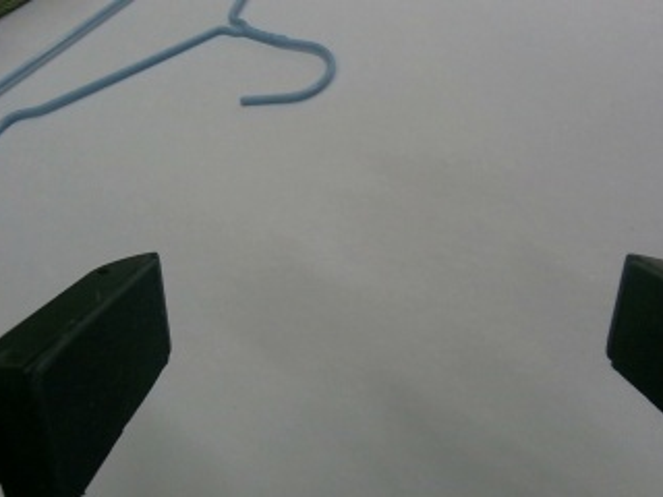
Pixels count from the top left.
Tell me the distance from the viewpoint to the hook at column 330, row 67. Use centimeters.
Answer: 26.3 centimeters.
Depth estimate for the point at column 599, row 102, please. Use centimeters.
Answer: 21.8 centimeters.
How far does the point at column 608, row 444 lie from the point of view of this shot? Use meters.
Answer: 0.142 meters.
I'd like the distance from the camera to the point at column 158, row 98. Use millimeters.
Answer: 276 millimeters.
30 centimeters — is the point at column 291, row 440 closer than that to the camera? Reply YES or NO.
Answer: YES.
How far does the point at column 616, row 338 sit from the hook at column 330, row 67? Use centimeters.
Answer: 22.2 centimeters.
